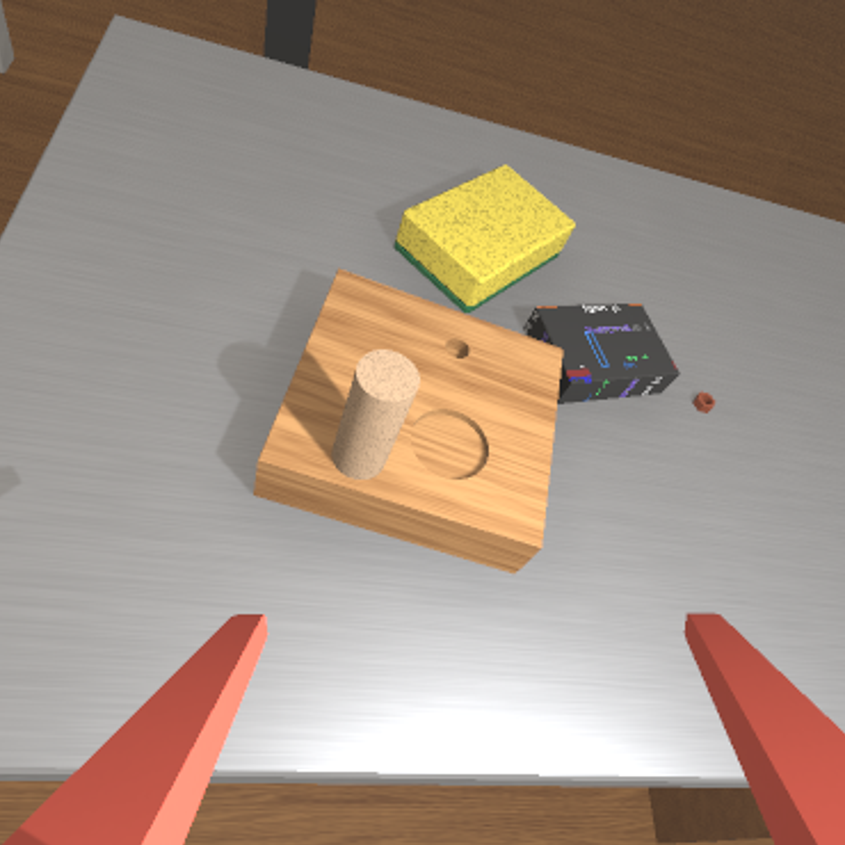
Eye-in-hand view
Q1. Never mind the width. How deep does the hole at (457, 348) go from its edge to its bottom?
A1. 0.9 centimeters

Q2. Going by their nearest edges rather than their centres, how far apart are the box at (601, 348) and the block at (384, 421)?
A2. 0.5 centimeters

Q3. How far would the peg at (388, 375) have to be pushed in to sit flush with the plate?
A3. 6.6 centimeters

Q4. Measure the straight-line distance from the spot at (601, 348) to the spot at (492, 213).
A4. 12.3 centimeters

